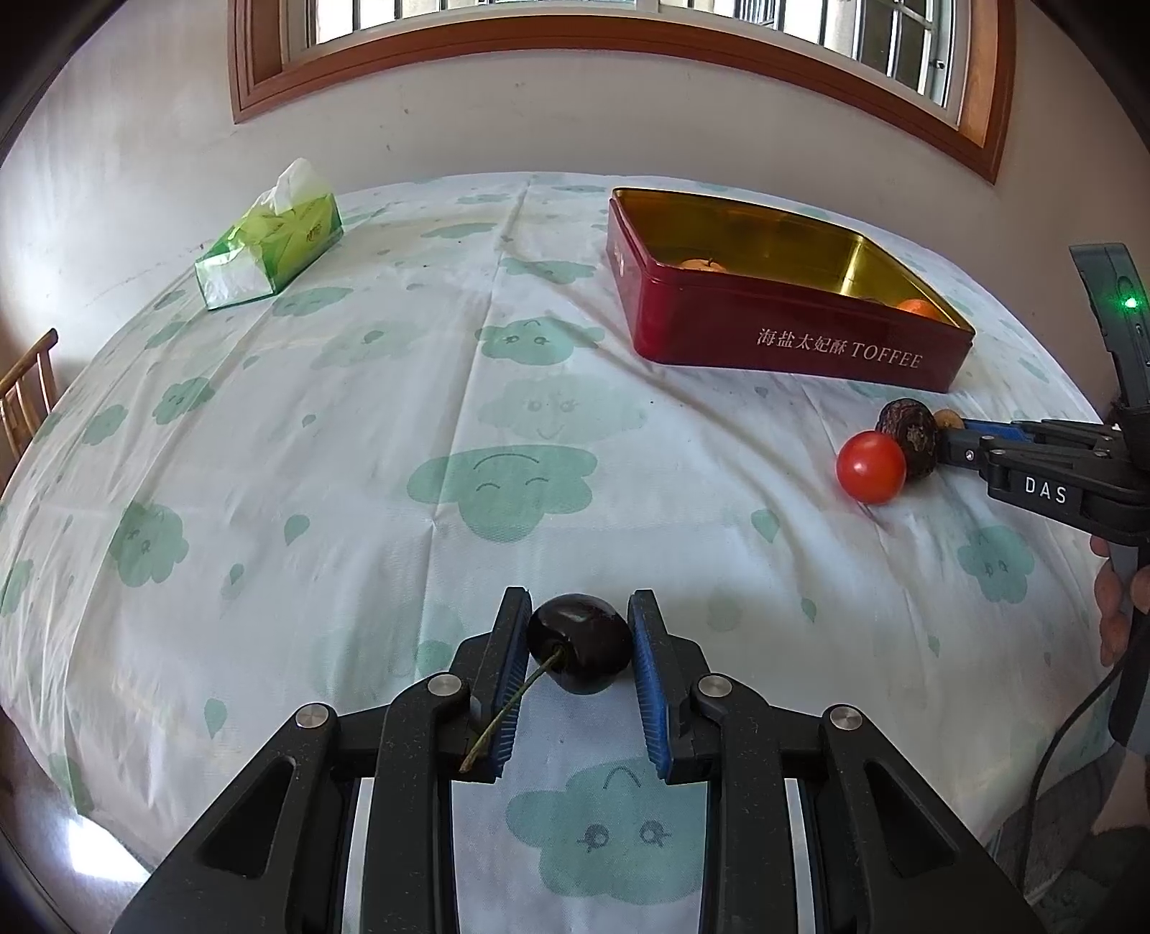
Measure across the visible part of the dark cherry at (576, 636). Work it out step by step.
True size: about 2.6 cm
Endpoints: (543, 603), (615, 675)
Size in the image = sqrt((615 - 543)^2 + (675 - 603)^2) = 102 px
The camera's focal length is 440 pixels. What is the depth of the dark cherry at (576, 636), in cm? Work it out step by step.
Depth = focal length * true size / size in the image = 440 * 2.6 / 102 = 11.2 cm
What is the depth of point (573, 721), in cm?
10.9
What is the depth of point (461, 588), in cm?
13.4
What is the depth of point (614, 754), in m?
0.103
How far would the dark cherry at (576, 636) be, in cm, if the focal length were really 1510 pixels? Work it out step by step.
Depth = focal length * true size / size in the image = 1510 * 2.6 / 102 = 38.5 cm
